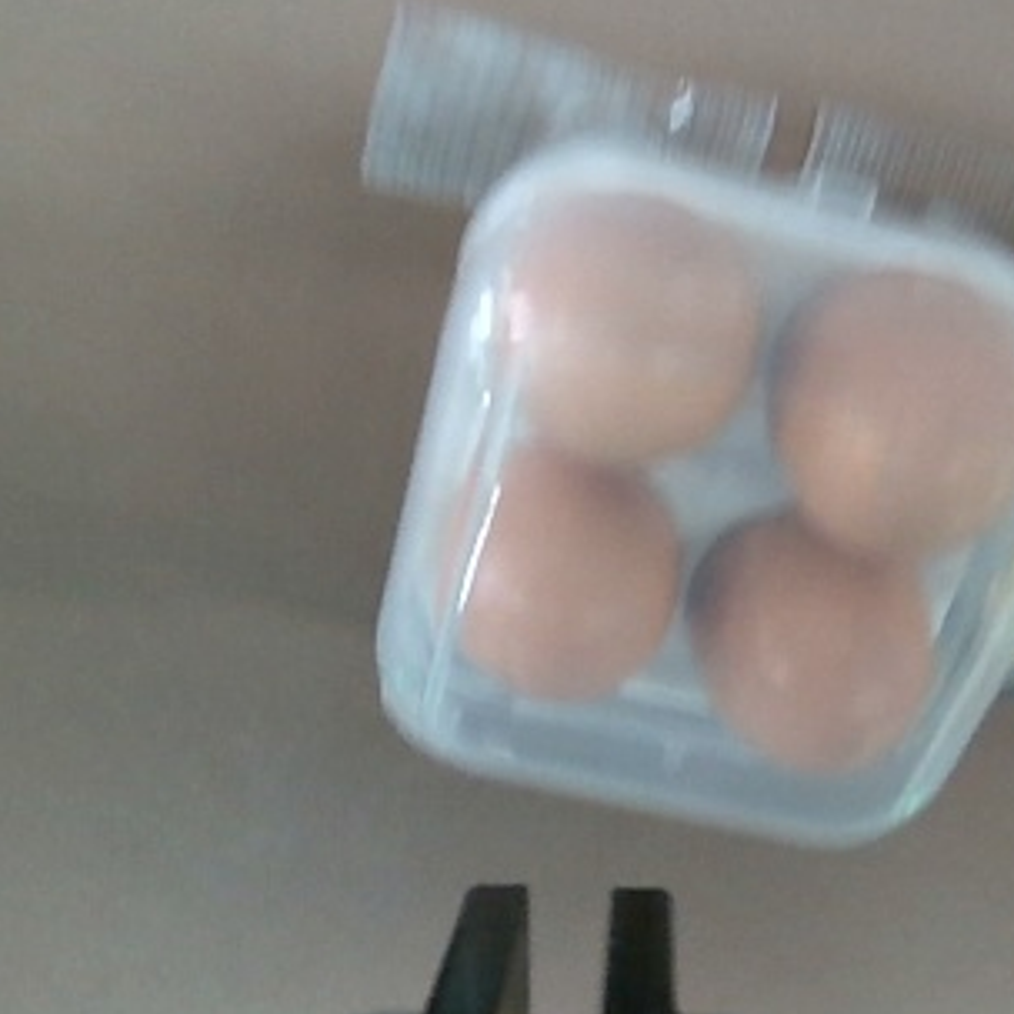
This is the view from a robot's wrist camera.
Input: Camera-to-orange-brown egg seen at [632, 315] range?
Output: about 0.198 m
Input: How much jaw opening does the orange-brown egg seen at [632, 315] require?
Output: about 0.040 m
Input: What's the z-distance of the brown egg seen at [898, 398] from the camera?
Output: about 0.198 m
